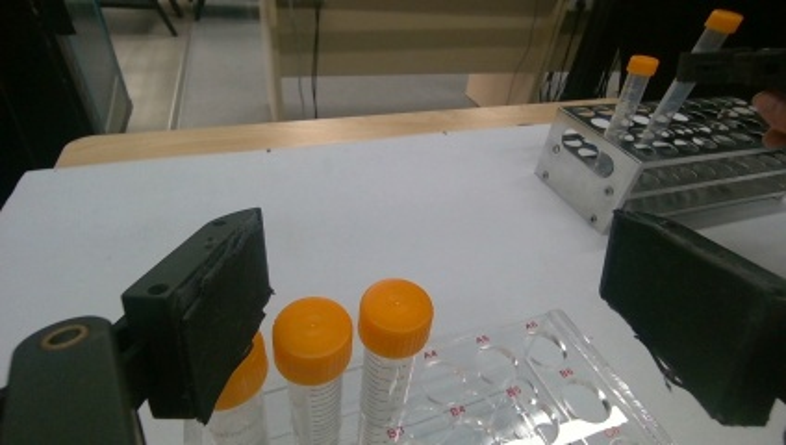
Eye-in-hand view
Would a 3 cm gap between the fingers be too small for the cap at (397, 310)? (Y/N)
Answer: N
What displacement of the cap at (397, 310), in camera-frame left/right, up/down and forward/back, would make it coincide with the plastic tube at (312, 327)? [centimetres]
Answer: left: 2.2 cm / down: 0.3 cm / back: 0.8 cm
